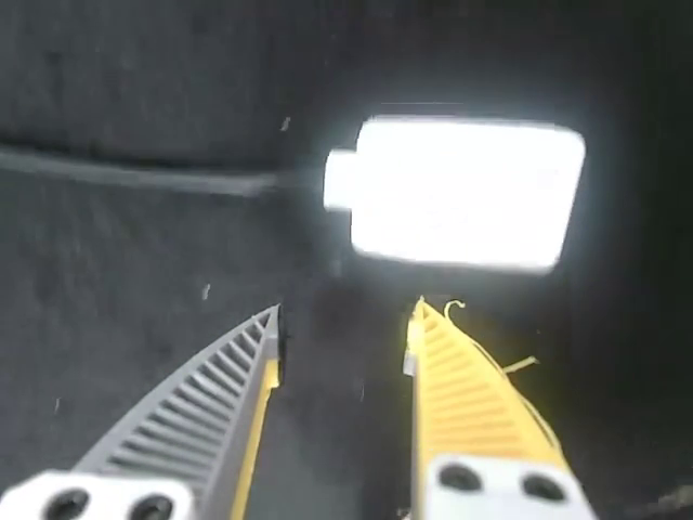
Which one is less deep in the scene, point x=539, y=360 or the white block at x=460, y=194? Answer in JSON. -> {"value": "white block at x=460, y=194"}
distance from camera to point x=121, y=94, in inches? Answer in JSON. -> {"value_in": 4.8}
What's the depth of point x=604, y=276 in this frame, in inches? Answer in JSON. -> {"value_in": 5.5}
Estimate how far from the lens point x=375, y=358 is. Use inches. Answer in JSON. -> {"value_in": 5.9}
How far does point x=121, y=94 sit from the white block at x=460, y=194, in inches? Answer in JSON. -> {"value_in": 3.4}
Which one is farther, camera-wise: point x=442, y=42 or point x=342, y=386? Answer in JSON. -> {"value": "point x=342, y=386"}
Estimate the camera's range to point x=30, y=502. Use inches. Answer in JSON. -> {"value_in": 2.6}
